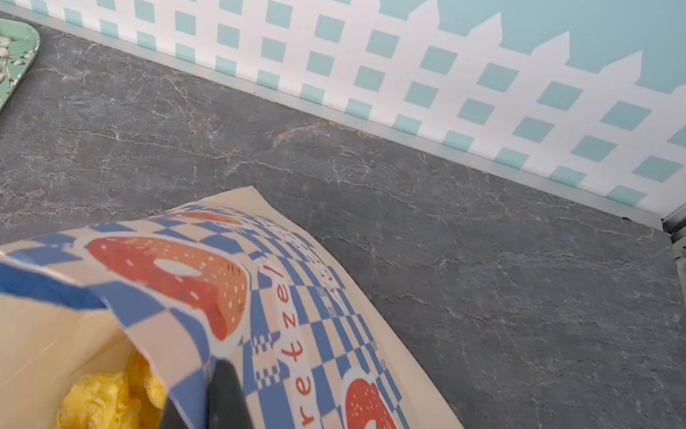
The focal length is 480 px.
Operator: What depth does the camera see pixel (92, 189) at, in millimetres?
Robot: ~459 mm
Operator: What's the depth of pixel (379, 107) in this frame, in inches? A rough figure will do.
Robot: ~24 in
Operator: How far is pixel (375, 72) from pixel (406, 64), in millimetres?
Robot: ~36 mm
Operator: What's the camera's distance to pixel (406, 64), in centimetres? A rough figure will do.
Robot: ~55 cm
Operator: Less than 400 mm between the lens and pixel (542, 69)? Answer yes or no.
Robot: No
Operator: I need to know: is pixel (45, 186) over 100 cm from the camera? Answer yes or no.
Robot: No
